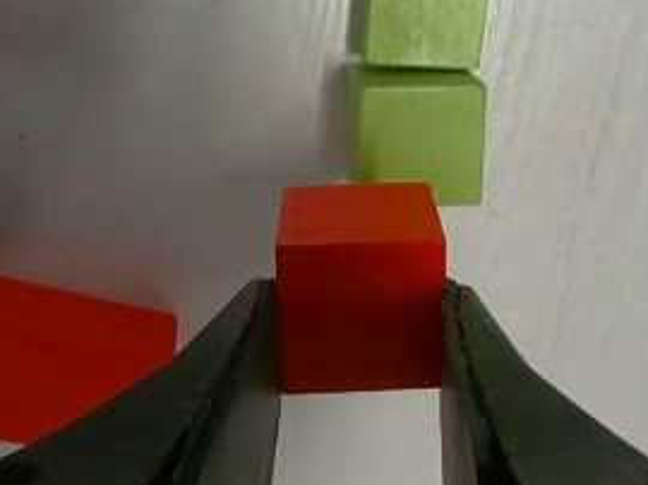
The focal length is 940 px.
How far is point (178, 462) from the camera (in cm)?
8.1
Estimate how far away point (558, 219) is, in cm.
22.2
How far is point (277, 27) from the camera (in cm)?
19.7
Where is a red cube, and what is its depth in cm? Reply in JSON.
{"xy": [358, 260], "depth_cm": 13.8}
